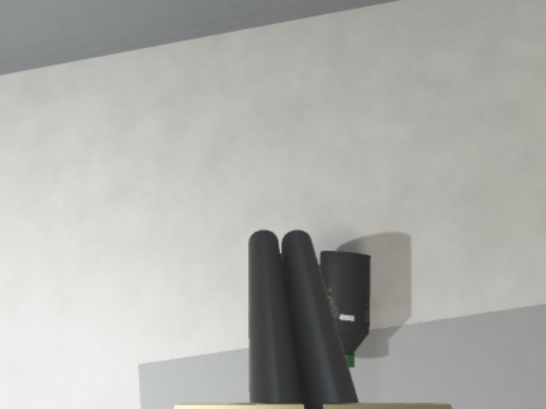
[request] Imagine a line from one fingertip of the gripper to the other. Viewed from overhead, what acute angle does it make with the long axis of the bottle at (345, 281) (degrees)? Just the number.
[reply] 84
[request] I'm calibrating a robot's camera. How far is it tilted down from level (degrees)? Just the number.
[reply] 75
